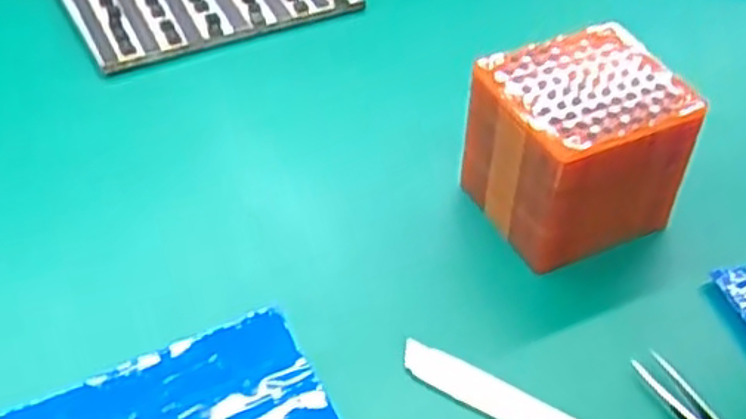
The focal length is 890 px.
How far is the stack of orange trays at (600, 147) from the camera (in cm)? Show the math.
Opposite edges: (583, 28), (583, 257)
Physical span ≈ 12.1 cm
Apparent span = 257 - 28 = 229 px
Distance = focal length · physical span / apparent span = 890 · 12.1 / 229 = 47.0 cm
